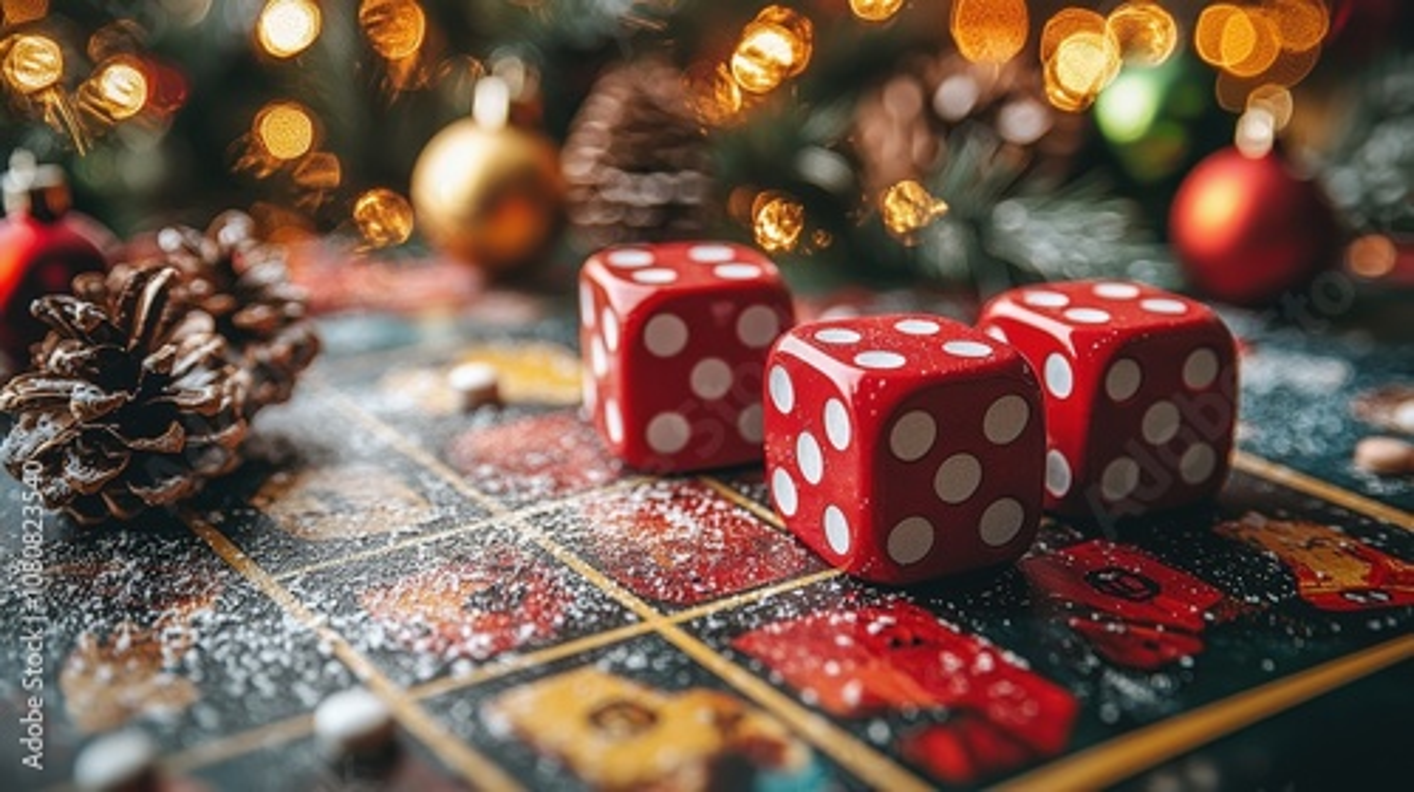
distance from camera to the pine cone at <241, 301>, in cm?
22.1
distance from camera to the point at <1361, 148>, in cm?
26.7
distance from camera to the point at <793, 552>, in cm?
19.7
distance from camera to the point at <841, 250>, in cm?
27.1
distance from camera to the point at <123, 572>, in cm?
19.3
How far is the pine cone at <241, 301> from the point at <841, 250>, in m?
0.084
